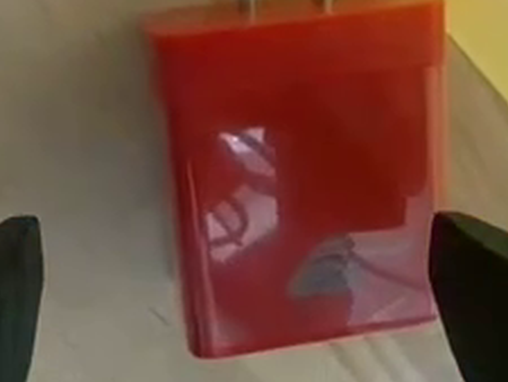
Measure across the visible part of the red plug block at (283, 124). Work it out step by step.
True span: about 4.2 cm
Edge pixels: (167, 141), (444, 103)
Apparent span = sqrt((444 - 167)^2 + (141 - 103)^2) = 280 px
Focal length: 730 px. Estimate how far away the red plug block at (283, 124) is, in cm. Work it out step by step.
Distance = focal length * true span / apparent span = 730 * 4.2 / 280 = 10.9 cm
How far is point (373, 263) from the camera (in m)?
0.12
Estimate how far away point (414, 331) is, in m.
0.16
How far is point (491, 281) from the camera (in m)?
0.09
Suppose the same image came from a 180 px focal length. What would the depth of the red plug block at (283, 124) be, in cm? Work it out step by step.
Distance = focal length * true span / apparent span = 180 * 4.2 / 280 = 2.7 cm
